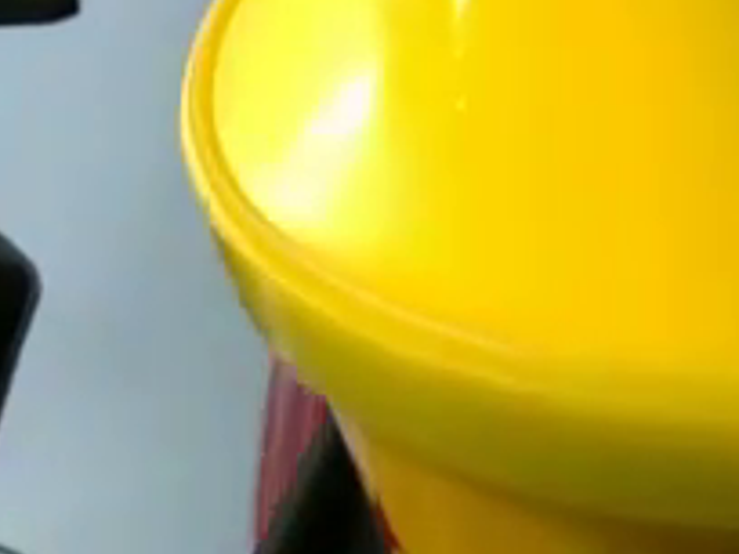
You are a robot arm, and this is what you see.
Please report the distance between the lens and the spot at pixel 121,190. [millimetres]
about 1836 mm
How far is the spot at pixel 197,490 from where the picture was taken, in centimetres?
about 143.9 cm
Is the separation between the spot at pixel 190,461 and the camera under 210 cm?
yes
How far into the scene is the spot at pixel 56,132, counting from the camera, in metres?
about 1.955 m
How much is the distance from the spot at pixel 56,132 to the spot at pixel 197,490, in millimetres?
about 759 mm
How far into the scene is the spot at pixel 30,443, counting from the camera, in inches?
about 60.0 in
